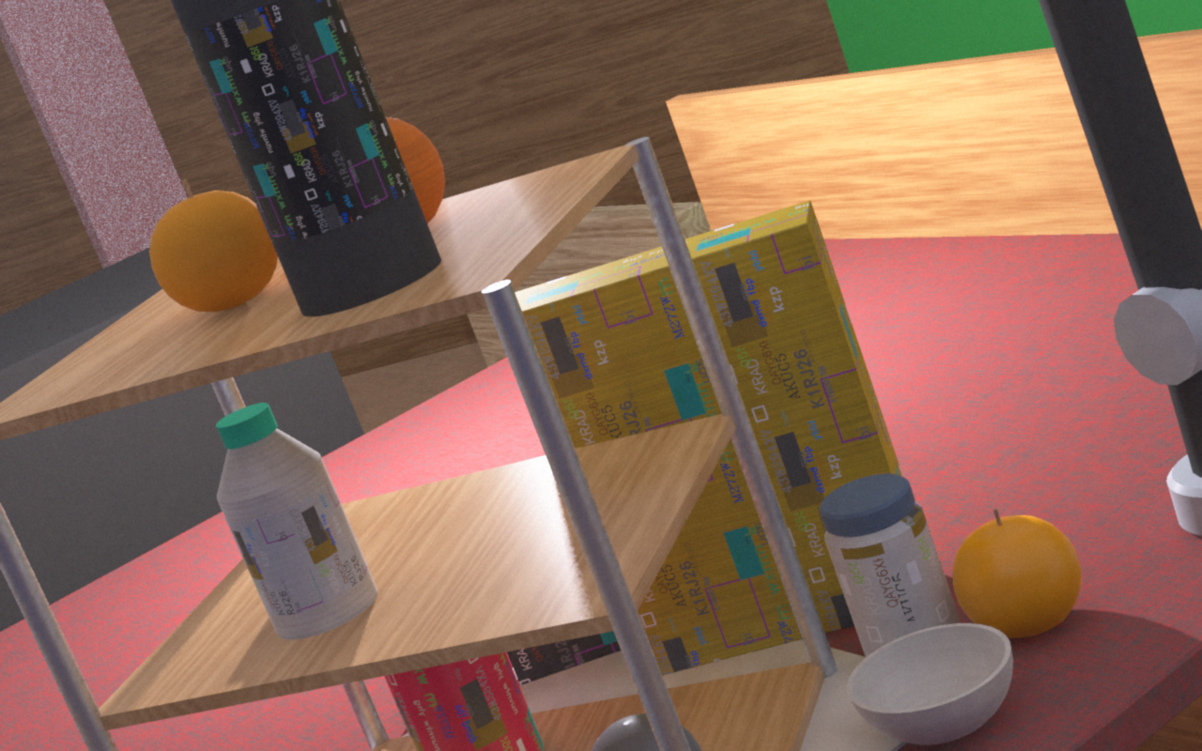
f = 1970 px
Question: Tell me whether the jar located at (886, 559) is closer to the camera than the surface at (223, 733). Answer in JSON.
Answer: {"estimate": true}

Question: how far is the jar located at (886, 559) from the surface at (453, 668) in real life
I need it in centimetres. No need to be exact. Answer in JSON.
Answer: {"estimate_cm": 26}

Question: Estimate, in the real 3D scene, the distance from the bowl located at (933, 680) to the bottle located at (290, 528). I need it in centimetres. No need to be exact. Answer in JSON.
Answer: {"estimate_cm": 38}

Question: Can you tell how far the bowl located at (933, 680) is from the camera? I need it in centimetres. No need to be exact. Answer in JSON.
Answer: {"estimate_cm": 113}

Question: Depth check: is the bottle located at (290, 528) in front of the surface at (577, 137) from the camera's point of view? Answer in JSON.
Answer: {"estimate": true}

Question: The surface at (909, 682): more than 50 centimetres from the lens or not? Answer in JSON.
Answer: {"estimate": true}

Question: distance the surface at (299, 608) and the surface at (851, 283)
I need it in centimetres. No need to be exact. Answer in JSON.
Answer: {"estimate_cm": 105}

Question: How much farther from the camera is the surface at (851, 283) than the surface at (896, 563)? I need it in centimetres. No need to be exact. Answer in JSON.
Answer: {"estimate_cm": 85}

